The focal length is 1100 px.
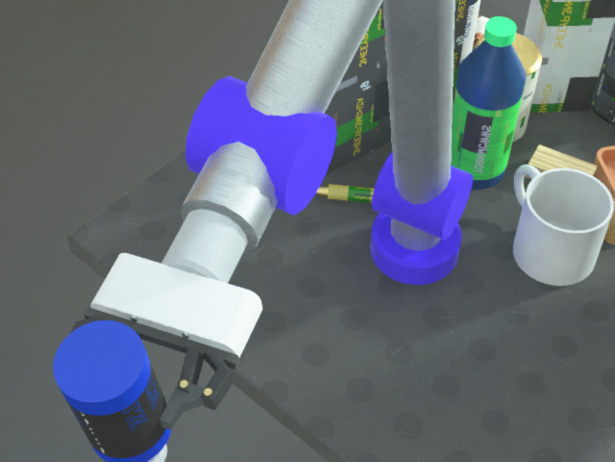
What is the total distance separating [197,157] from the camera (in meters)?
0.715

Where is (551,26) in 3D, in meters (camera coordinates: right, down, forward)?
(0.262, -0.220, 1.179)

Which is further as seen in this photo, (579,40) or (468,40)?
(468,40)

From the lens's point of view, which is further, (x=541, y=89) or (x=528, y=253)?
(x=541, y=89)

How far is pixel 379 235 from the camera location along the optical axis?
110.8 cm

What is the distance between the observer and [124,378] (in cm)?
56.8

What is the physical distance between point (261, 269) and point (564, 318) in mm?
308

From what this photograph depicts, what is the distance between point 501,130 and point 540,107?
0.160 metres

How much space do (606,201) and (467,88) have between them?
179mm

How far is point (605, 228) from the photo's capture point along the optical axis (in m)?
1.072

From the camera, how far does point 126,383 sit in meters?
0.566

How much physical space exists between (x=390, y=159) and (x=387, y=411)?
0.782 feet

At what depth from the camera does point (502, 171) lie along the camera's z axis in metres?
1.194

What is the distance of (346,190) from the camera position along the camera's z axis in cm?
117.4

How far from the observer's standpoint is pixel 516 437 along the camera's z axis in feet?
3.285

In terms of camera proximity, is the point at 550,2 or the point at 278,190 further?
the point at 550,2

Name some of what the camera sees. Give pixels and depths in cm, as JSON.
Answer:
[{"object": "bottle", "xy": [112, 392], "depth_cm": 56.4}]

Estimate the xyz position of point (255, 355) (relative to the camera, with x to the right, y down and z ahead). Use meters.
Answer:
(-0.050, 0.120, 1.054)
